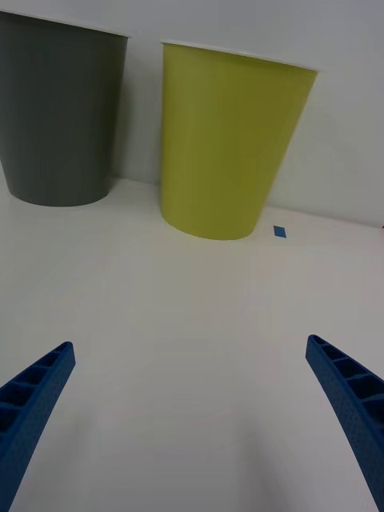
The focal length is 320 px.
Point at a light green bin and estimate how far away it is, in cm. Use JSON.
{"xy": [228, 145], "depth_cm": 37.9}
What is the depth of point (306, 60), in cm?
47.6
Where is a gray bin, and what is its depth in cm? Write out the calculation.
Position in the image: (60, 121)
Endpoints: (44, 205), (64, 24)
Span in the image = sqrt((64 - 44)^2 + (205 - 24)^2) = 182 px
Real span: about 22.8 cm
Distance from the camera = focal length * real span / span in the image = 320 * 22.8 / 182 = 40.1 cm
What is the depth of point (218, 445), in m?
0.214
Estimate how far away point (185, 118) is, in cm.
38.0
